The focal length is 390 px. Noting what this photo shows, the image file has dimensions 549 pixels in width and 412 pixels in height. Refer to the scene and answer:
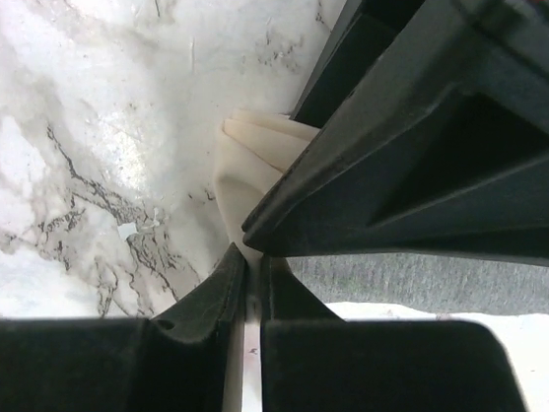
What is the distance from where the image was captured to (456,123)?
6.3 cm

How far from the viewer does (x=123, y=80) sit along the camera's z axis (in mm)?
126

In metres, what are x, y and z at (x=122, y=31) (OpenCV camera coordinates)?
(-0.048, -0.055, 0.120)

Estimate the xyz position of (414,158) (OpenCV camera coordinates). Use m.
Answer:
(0.026, -0.009, 0.072)

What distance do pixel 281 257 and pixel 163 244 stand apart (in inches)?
2.12

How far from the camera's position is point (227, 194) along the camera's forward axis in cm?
12.3

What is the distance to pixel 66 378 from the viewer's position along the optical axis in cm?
3.1

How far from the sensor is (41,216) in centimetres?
13.9

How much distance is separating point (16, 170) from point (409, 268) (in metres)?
0.149

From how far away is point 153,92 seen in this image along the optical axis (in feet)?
0.421

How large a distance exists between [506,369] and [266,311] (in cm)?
5.6

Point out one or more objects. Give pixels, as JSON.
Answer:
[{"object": "band", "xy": [429, 282]}]

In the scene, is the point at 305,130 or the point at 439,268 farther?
the point at 439,268

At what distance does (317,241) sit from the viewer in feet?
0.354

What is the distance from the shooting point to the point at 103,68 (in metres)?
0.123

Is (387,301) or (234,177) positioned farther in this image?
(387,301)

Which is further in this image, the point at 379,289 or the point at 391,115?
the point at 379,289

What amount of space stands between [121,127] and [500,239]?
0.117 meters
